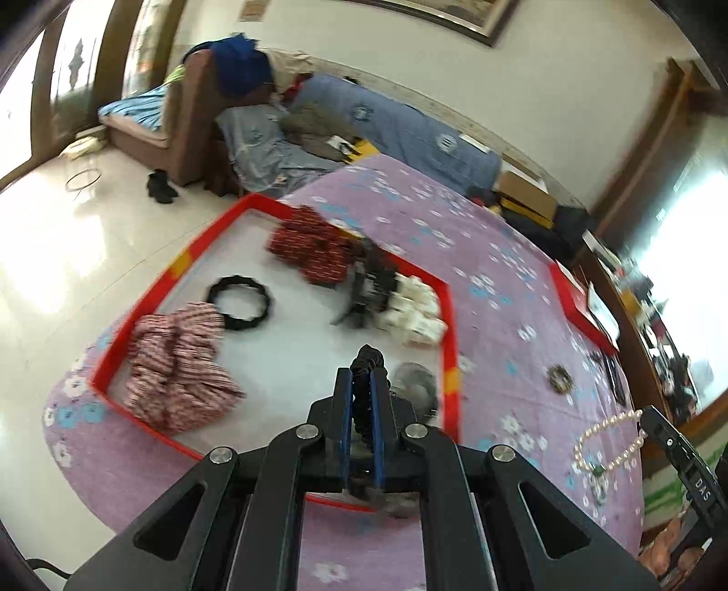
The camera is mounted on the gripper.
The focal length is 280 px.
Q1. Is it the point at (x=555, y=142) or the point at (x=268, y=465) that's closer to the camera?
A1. point at (x=268, y=465)

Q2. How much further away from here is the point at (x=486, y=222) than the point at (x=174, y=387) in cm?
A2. 53.8

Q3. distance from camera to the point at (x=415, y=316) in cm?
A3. 26.2

